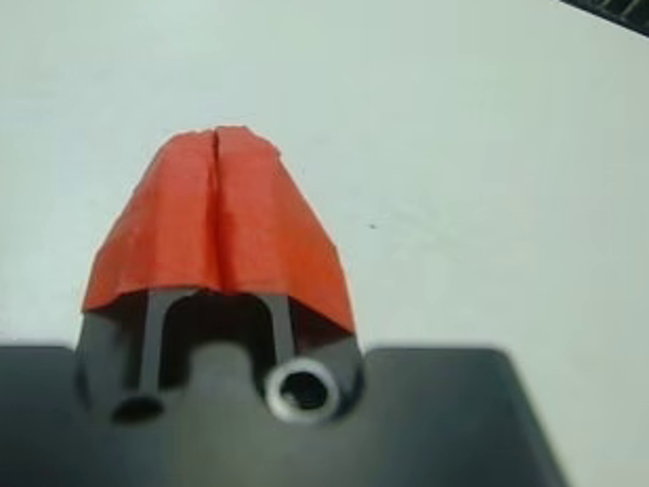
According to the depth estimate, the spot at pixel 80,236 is 23.3 cm from the camera.
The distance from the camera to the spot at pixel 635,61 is 54.7 cm.
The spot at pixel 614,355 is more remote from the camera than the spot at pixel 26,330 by 9.8 cm.
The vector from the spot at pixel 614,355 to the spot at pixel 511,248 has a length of 6.2 cm.
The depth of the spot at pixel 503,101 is 42.4 cm.
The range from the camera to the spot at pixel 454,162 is 35.6 cm.
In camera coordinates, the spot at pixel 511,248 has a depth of 32.2 cm.
